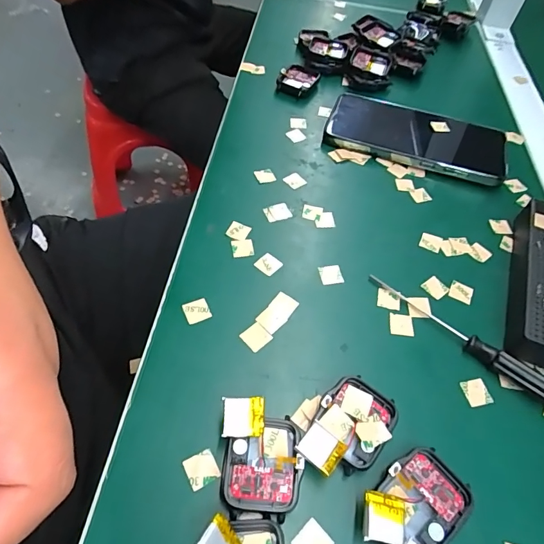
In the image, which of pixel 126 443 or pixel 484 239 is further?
pixel 484 239

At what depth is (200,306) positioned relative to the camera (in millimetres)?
266

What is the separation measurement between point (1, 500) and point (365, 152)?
0.347m

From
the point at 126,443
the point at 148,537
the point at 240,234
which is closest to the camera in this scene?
the point at 148,537

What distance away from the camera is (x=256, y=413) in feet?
0.698

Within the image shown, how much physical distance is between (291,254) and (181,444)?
0.480 ft

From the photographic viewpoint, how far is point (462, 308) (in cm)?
28.4

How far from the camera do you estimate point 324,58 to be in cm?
44.4

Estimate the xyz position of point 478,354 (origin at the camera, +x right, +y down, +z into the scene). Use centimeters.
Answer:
(12.9, 5.2, 25.7)

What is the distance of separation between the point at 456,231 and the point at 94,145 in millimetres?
885

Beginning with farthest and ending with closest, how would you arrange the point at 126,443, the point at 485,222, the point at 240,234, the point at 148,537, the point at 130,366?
the point at 130,366
the point at 485,222
the point at 240,234
the point at 126,443
the point at 148,537

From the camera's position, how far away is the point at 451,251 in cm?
31.5

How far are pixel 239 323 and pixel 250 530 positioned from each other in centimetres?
11.3

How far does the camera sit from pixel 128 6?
675 mm

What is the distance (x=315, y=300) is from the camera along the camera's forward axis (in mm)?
277

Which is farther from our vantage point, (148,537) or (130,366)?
(130,366)

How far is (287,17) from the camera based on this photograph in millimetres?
568

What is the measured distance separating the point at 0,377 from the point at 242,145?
11.43 inches

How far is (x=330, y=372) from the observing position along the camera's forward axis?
0.809 ft

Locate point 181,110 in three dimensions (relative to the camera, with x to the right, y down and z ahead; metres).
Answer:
(-0.170, -0.303, 0.770)

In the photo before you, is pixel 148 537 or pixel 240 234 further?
pixel 240 234

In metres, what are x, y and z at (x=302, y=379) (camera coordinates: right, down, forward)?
(0.018, 0.064, 0.243)

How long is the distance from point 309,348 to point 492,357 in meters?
0.112
